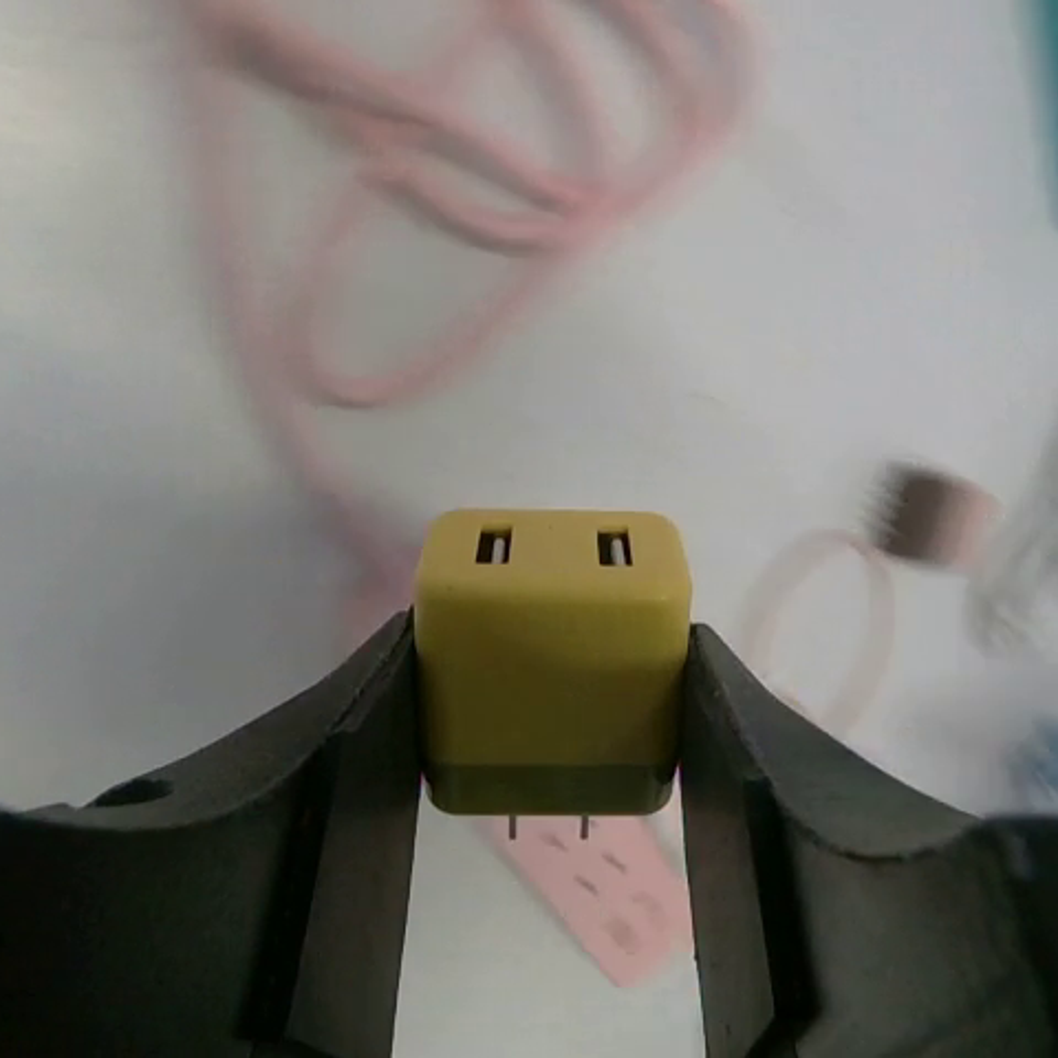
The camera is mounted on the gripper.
- What gripper opening do I need for the yellow plug? Tell me briefly.
- Looks like 0.038 metres.
- camera to the pink power strip distance pls
Tell me briefly.
- About 0.309 metres from the camera.
- Kindly provide the distance between the yellow plug @ column 547, row 611 and the pink power strip @ column 611, row 882. Tell me briefly.
- Best guess: 0.221 metres.
